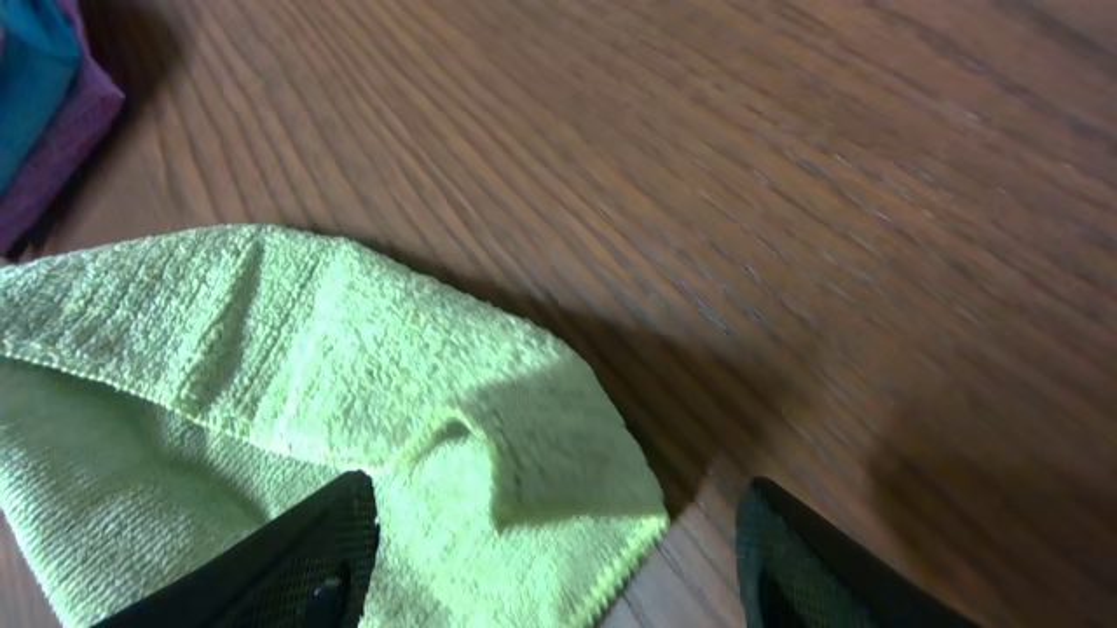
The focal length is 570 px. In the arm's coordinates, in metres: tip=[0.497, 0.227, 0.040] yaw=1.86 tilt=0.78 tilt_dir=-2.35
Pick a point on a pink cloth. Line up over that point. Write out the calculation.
Pink cloth: at (79, 124)
Going straight down, the gripper lands at: (552, 519)
Error right in the picture ≈ -0.282 m
Error up in the picture ≈ 0.168 m
Picture right, in the arm's axes = (cos(yaw), sin(yaw)) = (cos(1.86), sin(1.86)) = (-0.285, 0.958)
Picture up, in the arm's axes = (-sin(yaw), cos(yaw)) = (-0.958, -0.285)
Move = error right × picture right + error up × picture up = -0.282 × (-0.285, 0.958) + 0.168 × (-0.958, -0.285) = (-0.081, -0.318) m
New position = tip + move = (0.497, 0.227) + (-0.081, -0.318) = (0.416, -0.091) m
Length of the move = √((-0.081)² + (-0.318)²) = 0.328 m
Lined up already (within 0.02 m)? 0.328 ≥ 0.02, so no
